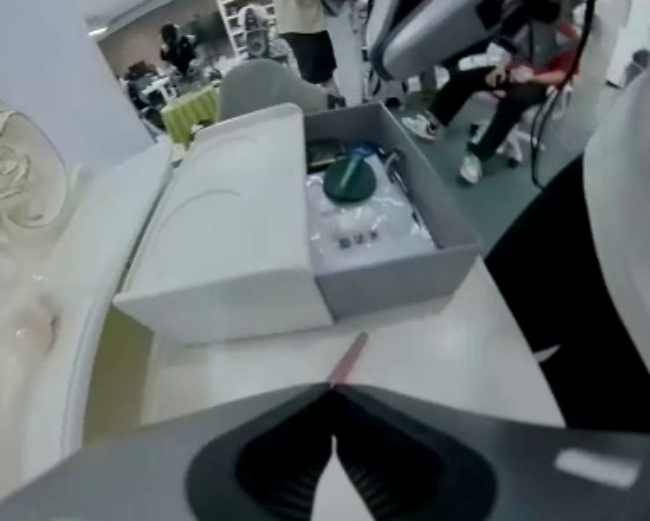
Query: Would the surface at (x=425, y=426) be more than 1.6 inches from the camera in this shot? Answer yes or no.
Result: yes
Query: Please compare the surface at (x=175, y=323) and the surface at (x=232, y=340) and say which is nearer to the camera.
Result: the surface at (x=175, y=323)
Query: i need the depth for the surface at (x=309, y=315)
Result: 7.0 inches
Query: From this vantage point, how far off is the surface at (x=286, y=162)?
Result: 8.5 inches
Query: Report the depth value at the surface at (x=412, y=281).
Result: 6.5 inches
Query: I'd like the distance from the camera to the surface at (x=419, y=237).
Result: 8.2 inches
